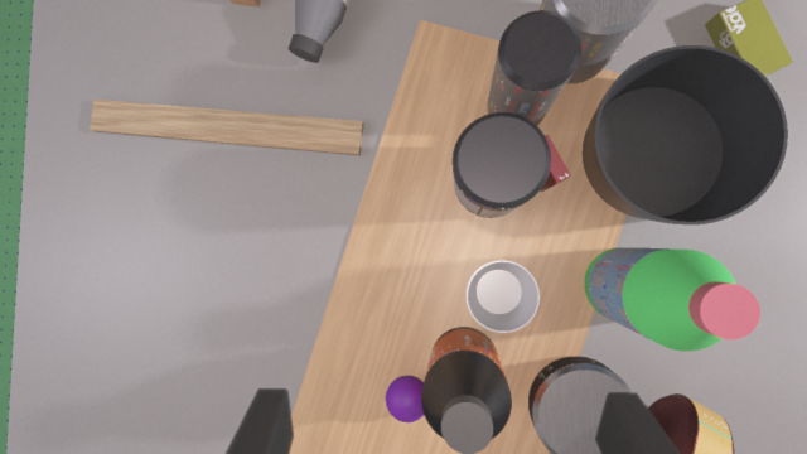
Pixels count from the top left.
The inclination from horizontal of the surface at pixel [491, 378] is 61°.
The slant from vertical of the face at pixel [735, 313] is 90°.
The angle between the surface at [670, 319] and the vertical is 30°.
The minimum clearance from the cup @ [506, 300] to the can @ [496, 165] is 4cm.
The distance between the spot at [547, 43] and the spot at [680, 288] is 17cm.
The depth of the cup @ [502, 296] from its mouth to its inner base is 4cm.
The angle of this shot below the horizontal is 83°.
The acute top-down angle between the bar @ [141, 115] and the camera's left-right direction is 6°.
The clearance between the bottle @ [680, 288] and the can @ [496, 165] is 8cm.
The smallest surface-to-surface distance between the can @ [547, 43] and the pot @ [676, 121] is 3cm.
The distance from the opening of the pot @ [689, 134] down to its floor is 7cm.
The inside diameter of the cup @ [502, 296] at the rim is 6cm.
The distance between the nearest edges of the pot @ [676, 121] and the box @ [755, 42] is 3cm.
